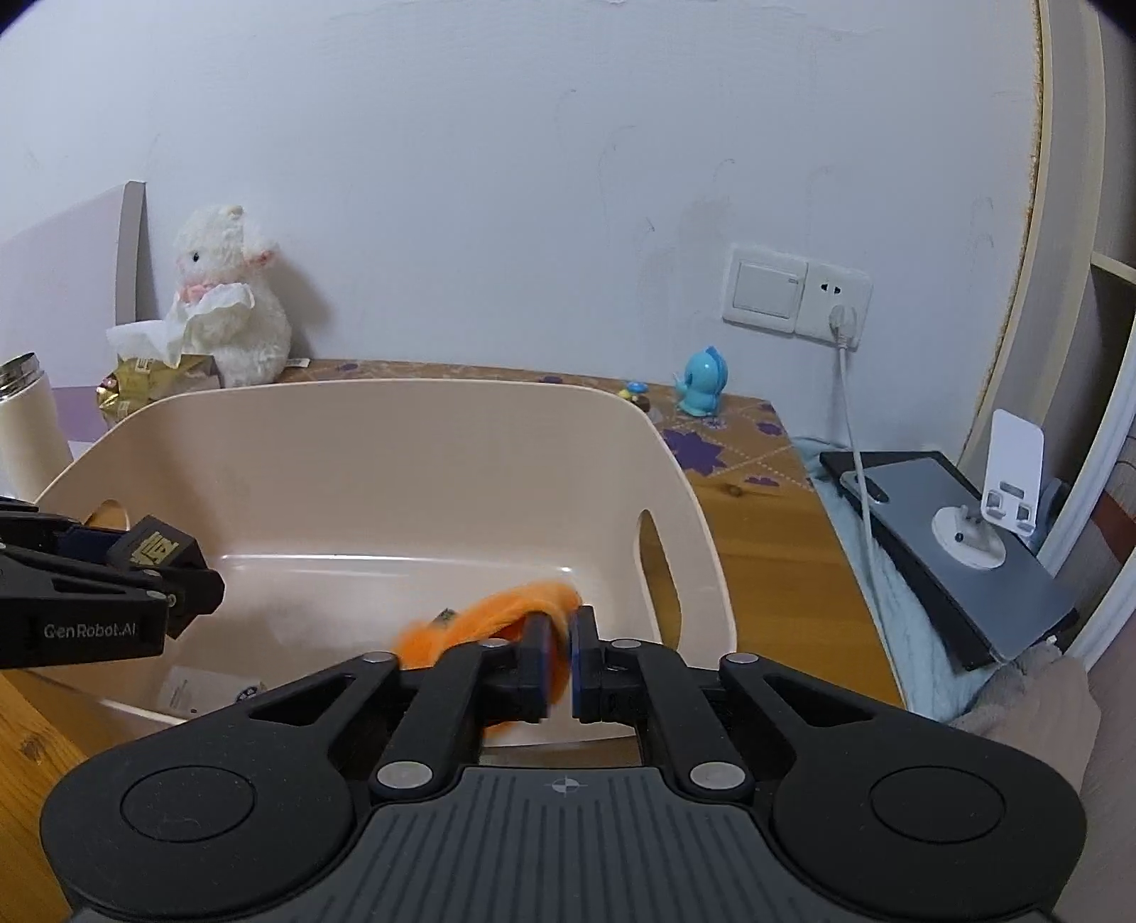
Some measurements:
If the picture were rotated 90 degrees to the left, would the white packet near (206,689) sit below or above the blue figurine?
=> below
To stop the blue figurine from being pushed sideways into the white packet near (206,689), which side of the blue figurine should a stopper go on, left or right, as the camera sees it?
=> left
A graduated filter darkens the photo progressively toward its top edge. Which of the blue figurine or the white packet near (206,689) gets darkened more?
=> the blue figurine
